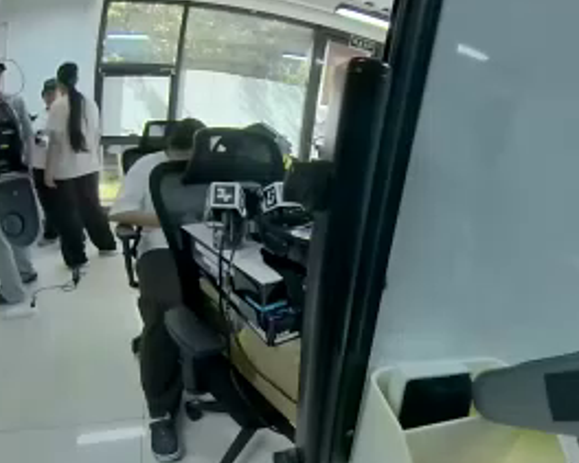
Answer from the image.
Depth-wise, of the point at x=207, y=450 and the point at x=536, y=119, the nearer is the point at x=536, y=119.
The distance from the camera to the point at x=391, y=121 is 14.7 centimetres.
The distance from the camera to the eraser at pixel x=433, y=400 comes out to 18.9 centimetres.
